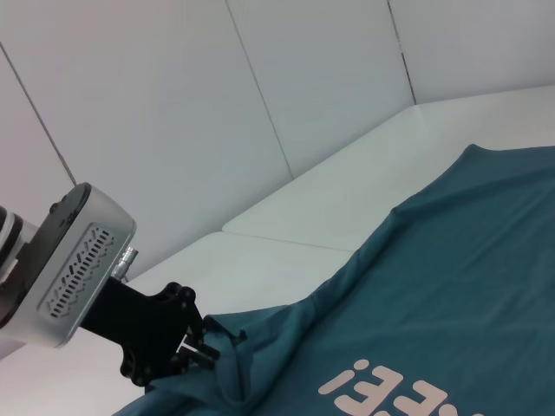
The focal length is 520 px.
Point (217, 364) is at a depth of 18.9 in.
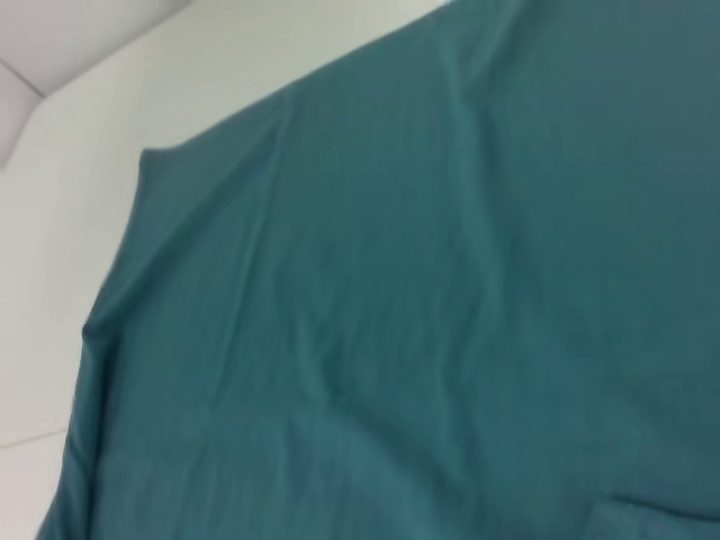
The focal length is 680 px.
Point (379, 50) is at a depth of 22.2 in.
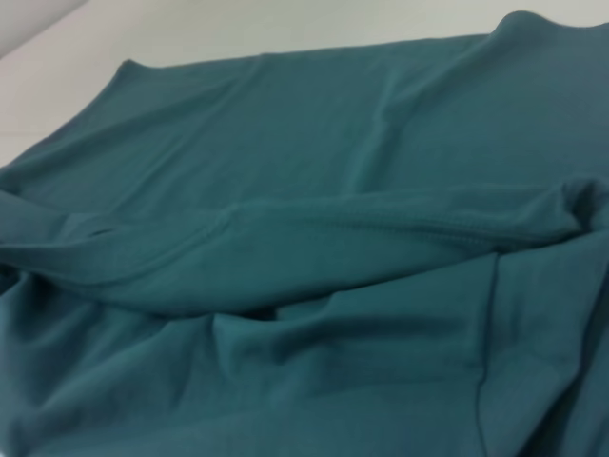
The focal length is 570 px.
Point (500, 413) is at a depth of 8.4 in.
